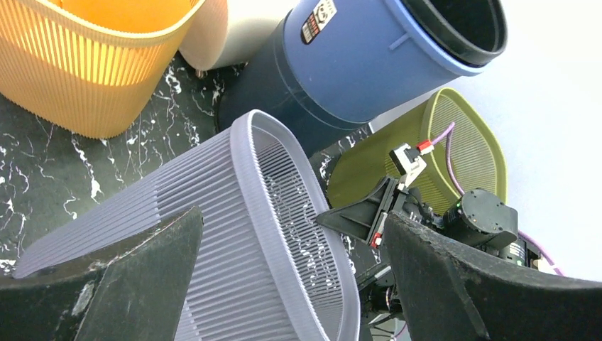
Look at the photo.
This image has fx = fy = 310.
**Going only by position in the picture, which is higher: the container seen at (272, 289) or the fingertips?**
the fingertips

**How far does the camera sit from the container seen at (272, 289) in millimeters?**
about 228 millimetres

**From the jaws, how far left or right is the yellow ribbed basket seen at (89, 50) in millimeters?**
left 199 millimetres

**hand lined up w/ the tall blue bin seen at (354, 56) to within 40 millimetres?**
no

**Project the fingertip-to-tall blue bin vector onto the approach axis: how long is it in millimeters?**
about 252 millimetres

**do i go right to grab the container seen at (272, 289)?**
no

